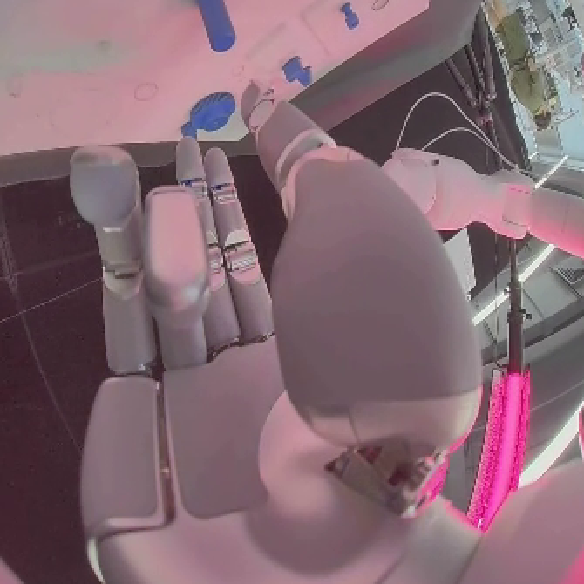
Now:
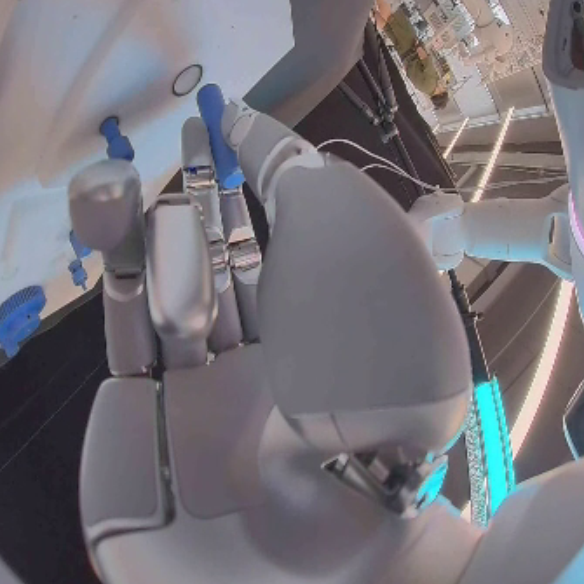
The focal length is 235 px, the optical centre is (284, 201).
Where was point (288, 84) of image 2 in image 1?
[414, 37]
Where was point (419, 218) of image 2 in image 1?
[494, 182]
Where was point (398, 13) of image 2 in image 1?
[513, 16]
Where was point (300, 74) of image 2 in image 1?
[424, 33]
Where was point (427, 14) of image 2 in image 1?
[543, 28]
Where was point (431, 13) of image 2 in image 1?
[547, 27]
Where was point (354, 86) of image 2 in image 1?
[460, 65]
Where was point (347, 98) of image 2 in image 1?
[452, 74]
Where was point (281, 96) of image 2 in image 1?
[407, 46]
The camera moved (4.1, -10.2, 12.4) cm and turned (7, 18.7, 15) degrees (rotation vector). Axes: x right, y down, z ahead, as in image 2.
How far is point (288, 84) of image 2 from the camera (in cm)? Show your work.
In image 1: (414, 37)
Lens distortion: too large to triangulate
Depth by eye ≈ 30.2 cm
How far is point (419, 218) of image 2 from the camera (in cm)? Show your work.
In image 1: (494, 182)
Lens distortion: too large to triangulate
Depth by eye ≈ 39.0 cm
